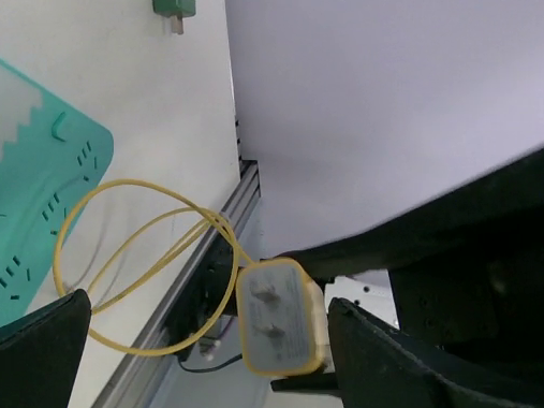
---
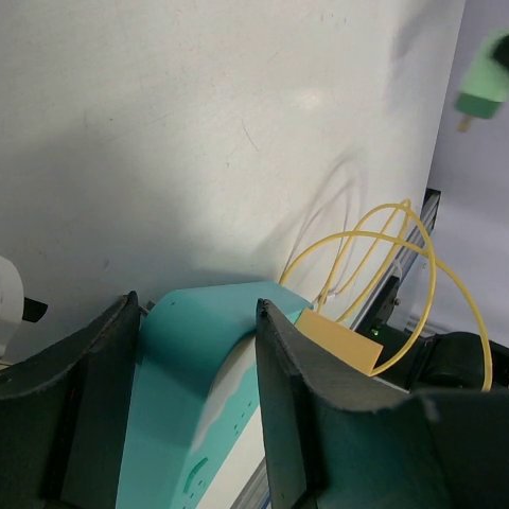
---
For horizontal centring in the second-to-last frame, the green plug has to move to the right.
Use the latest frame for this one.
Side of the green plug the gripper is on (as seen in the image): left
